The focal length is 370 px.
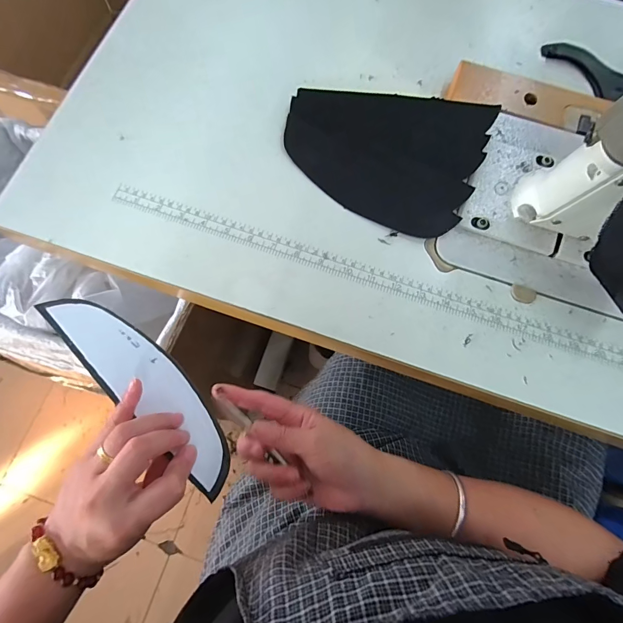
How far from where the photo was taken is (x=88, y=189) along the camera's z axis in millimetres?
384

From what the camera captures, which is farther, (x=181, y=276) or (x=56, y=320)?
(x=181, y=276)

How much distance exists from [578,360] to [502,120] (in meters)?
0.257

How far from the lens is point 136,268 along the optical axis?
36.6 centimetres

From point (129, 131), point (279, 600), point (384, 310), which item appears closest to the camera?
point (279, 600)

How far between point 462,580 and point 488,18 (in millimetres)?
595

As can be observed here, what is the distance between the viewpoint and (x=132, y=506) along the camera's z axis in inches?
9.81

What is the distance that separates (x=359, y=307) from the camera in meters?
0.363

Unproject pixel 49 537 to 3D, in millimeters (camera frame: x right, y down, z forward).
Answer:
(-195, 168, 276)

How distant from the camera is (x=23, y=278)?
0.620m

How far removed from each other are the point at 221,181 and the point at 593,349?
1.334 feet

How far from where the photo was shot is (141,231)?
37.8 centimetres

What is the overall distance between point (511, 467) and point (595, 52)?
1.725ft

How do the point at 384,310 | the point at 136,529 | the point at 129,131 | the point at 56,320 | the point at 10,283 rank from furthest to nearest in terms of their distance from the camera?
the point at 10,283 > the point at 129,131 > the point at 384,310 > the point at 56,320 > the point at 136,529

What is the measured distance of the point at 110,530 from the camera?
9.65 inches

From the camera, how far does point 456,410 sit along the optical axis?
0.552m

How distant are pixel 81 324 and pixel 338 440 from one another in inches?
9.22

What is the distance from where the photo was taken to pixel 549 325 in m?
0.362

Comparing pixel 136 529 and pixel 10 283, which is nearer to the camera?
pixel 136 529

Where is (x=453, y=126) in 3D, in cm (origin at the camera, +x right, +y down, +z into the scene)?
(14.8, -19.4, 38.8)

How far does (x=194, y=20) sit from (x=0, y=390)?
1.141 m

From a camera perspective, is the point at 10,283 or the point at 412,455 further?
the point at 10,283

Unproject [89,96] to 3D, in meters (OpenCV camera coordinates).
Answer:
(-0.246, -0.239, 0.413)
